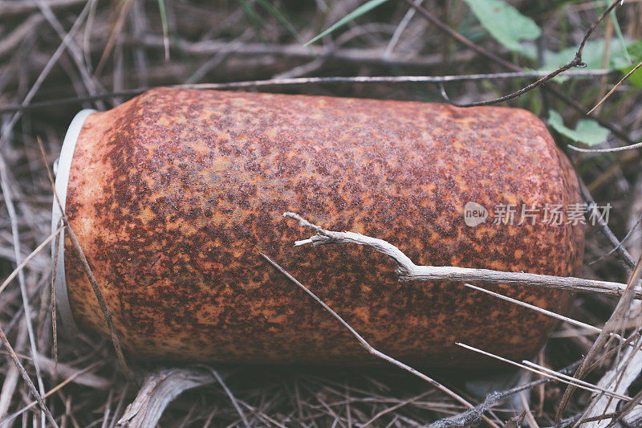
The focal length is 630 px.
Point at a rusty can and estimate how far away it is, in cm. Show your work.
Pixel: (334, 173)
Edges: (53, 221), (583, 233)
Apparent size = sqrt((583 - 53)^2 + (233 - 221)^2) = 530 px
True size ≈ 12.1 cm
Distance = focal length * true size / apparent size = 630 * 12.1 / 530 = 14.4 cm
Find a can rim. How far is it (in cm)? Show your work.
Pixel: (58, 214)
Edges: (62, 325), (79, 112)
Apparent size = sqrt((79 - 62)^2 + (325 - 112)^2) = 214 px
True size ≈ 5.1 cm
Distance = focal length * true size / apparent size = 630 * 5.1 / 214 = 15.0 cm
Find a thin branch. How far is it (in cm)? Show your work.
Pixel: (457, 272)
Edges: (283, 214), (639, 296)
Apparent size = sqrt((639 - 283)^2 + (296 - 214)^2) = 365 px
True size ≈ 8.0 cm
Distance = focal length * true size / apparent size = 630 * 8.0 / 365 = 13.8 cm
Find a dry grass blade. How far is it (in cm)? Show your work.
Pixel: (88, 273)
Edges: (38, 140), (132, 379)
Apparent size = sqrt((132 - 38)^2 + (379 - 140)^2) = 257 px
True size ≈ 5.7 cm
Distance = focal length * true size / apparent size = 630 * 5.7 / 257 = 14.0 cm
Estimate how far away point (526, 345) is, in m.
0.158
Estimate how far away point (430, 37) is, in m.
0.248
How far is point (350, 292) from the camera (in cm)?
14.3
